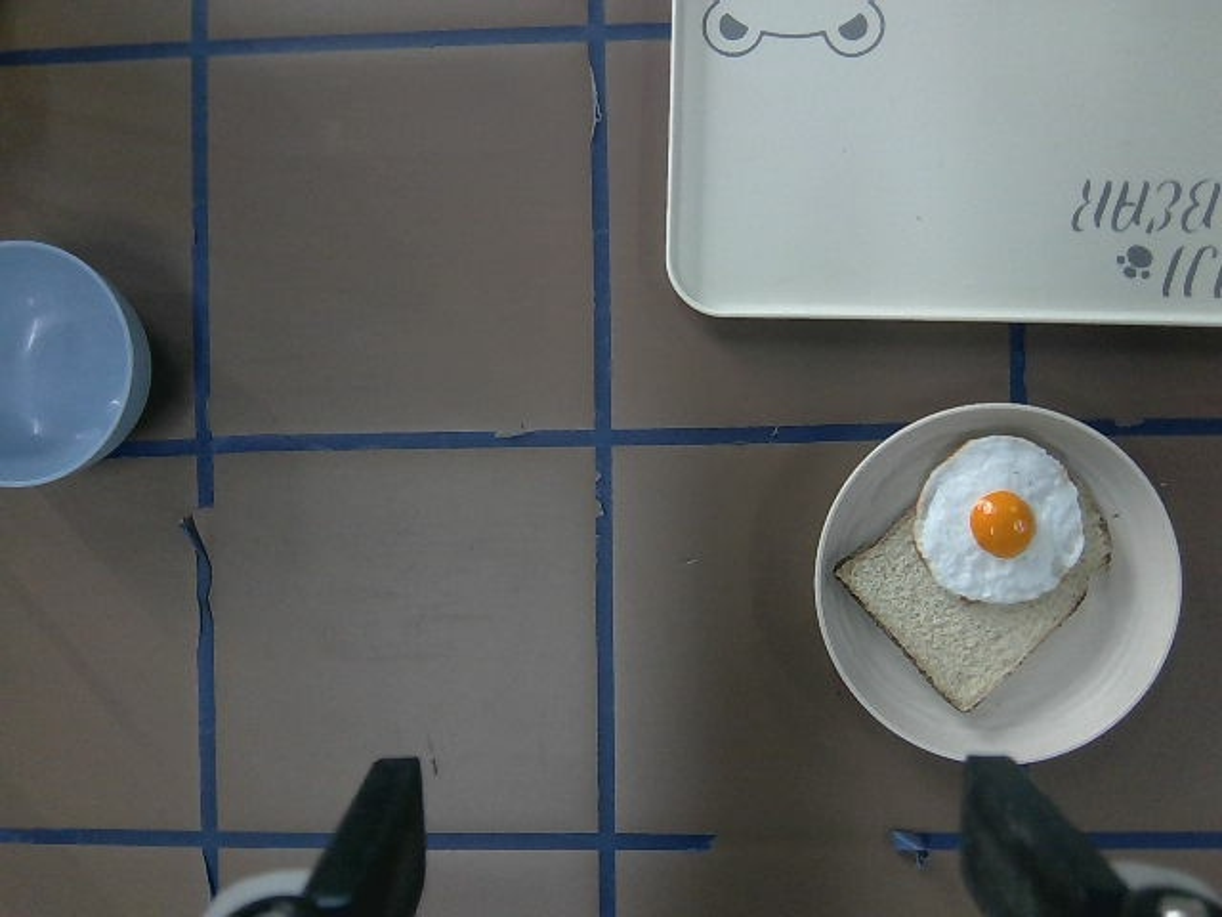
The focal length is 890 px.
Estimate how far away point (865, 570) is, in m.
0.496
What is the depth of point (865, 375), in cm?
51.6
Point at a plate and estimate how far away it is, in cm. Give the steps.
Location: (1096, 663)
Opposite edges: (814, 583), (1180, 583)
Size in the image = 1180 - 814 = 366 px
Real size ≈ 20.0 cm
Depth = focal length × real size / size in the image = 890 × 20.0 / 366 = 48.6 cm
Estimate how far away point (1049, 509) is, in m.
0.487
